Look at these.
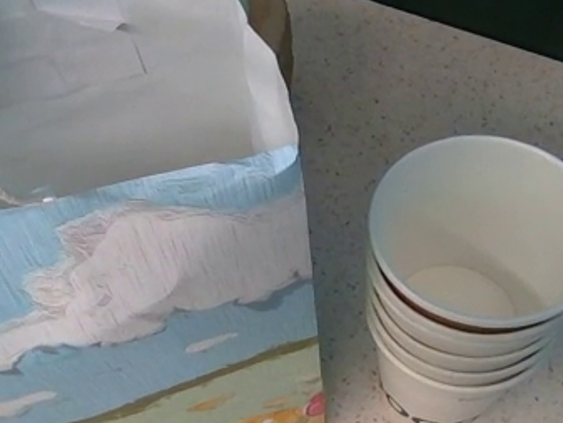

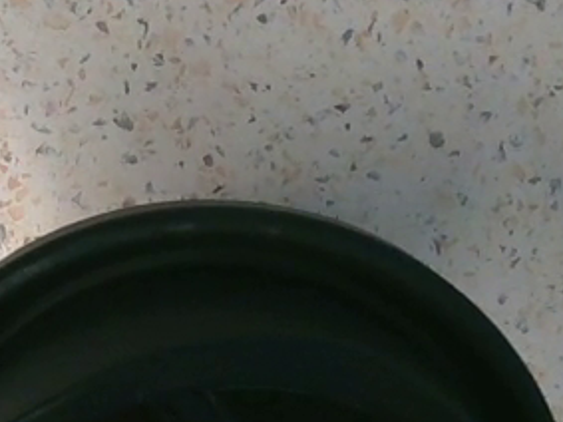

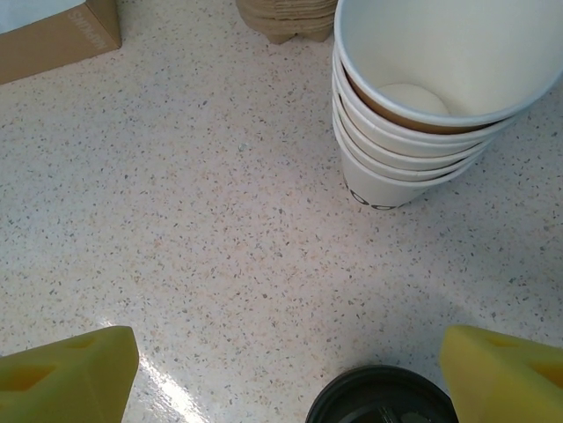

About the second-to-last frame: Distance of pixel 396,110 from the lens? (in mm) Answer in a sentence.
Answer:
The camera is 181 millimetres from pixel 396,110.
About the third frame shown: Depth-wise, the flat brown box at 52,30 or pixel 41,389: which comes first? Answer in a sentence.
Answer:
Pixel 41,389 is in front.
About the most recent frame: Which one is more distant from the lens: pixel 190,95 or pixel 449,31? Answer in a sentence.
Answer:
Pixel 190,95 is further away.
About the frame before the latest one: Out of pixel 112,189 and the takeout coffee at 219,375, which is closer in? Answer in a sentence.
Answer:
The takeout coffee at 219,375 sits closer.
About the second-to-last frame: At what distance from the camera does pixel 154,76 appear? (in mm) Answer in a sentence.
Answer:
It's roughly 172 millimetres from the lens.
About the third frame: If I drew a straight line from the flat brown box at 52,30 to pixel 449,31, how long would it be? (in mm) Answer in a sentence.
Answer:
They're about 351 millimetres apart.
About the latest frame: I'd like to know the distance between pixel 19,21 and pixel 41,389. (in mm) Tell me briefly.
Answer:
About 424 millimetres apart.
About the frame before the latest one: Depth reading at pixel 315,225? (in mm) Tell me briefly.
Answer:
Around 90 millimetres.
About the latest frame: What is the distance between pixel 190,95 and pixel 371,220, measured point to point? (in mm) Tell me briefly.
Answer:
Roughly 216 millimetres in a straight line.
